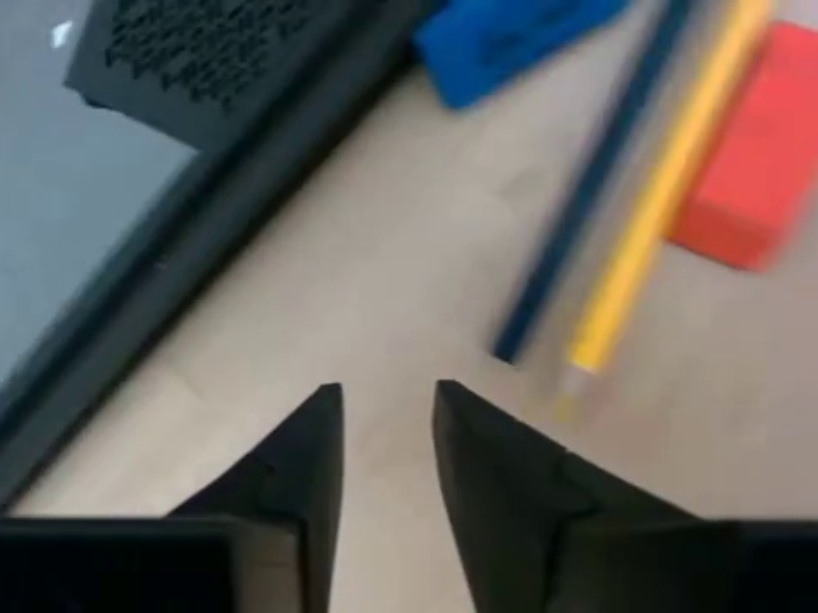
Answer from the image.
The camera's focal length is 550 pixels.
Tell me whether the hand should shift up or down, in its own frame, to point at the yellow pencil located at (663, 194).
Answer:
up
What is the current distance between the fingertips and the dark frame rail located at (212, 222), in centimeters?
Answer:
6.4 centimeters
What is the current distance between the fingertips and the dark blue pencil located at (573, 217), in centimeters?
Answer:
6.5 centimeters
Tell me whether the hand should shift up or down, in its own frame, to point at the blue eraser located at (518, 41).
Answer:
up
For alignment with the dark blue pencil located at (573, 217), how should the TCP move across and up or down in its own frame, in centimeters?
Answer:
right by 4.7 centimeters / up by 3.0 centimeters
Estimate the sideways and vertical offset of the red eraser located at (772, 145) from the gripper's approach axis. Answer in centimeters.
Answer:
right by 8.2 centimeters / up by 4.7 centimeters
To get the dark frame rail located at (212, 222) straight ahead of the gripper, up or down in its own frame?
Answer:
up
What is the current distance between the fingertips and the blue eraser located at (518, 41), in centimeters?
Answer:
8.6 centimeters
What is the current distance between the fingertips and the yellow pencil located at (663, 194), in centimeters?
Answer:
7.6 centimeters
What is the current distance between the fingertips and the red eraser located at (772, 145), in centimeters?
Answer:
9.8 centimeters
